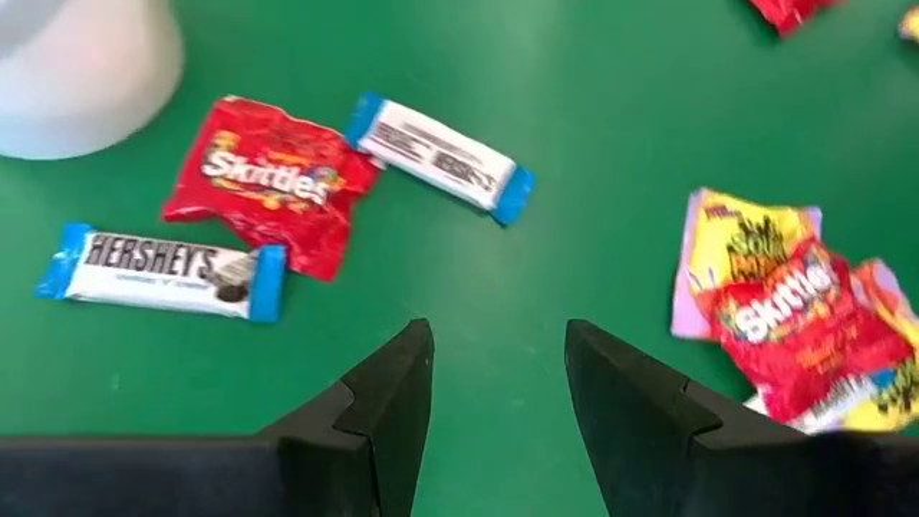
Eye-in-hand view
Which way should the camera pan to push the red packet at pixel [276, 177] further from the centre of the view, right or left? Answer: right
Moving sideways, through which edge could the white bucket at pixel [91, 50] leave the frame only after the longer trip: left or right? Answer: right
To find the white bucket at pixel [91, 50] in a copy of this photo rotated 180 degrees, should you look on the right or left? Answer: right
